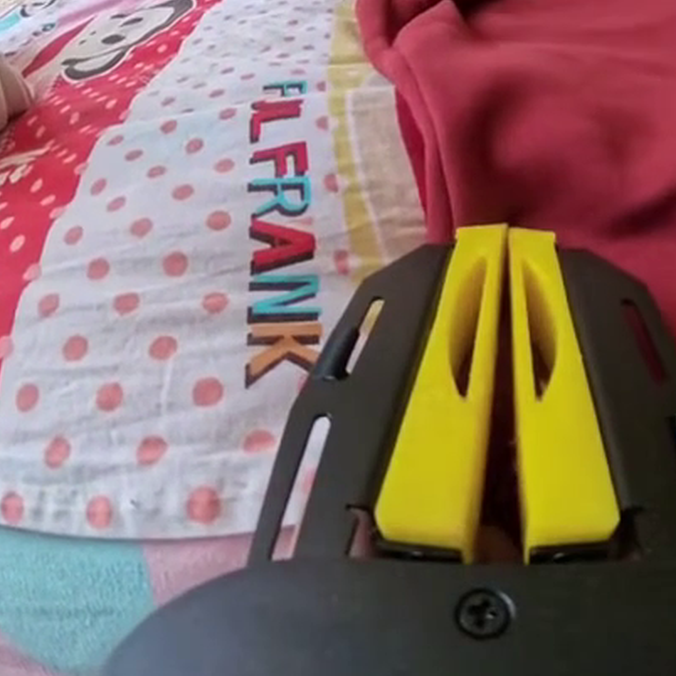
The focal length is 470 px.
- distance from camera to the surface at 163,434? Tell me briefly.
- Approximately 13.1 cm.
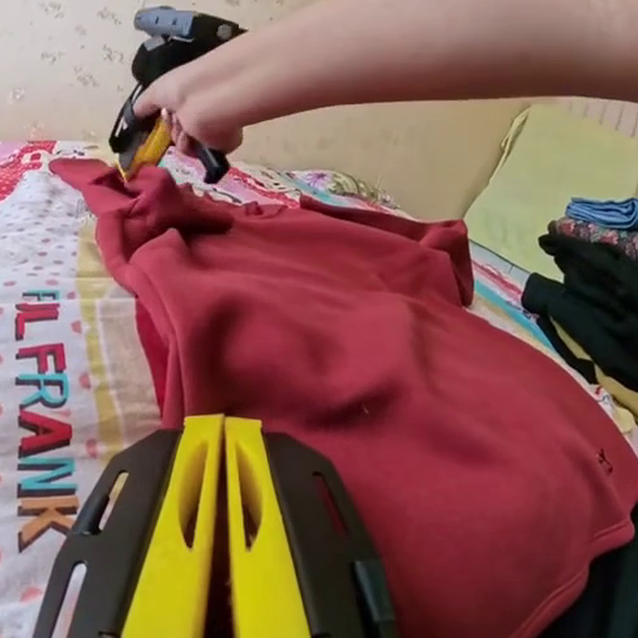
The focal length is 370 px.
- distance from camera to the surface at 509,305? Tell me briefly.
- Approximately 90.1 cm.
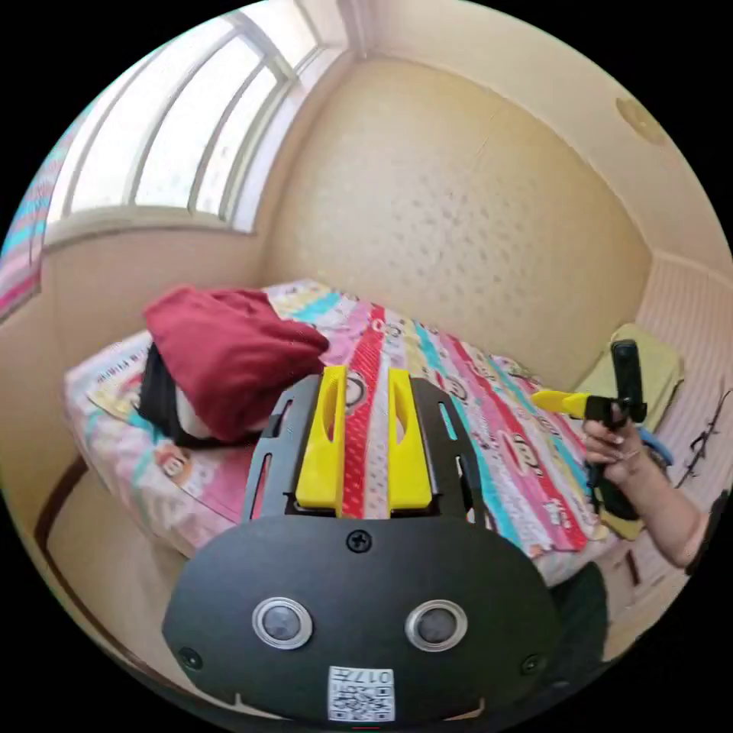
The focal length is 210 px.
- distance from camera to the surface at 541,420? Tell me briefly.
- Approximately 86.3 cm.
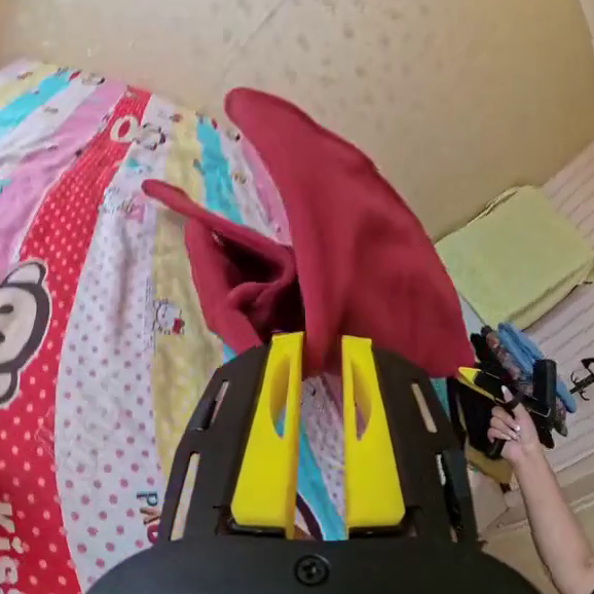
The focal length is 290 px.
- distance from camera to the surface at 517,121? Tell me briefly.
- Approximately 152.0 cm.
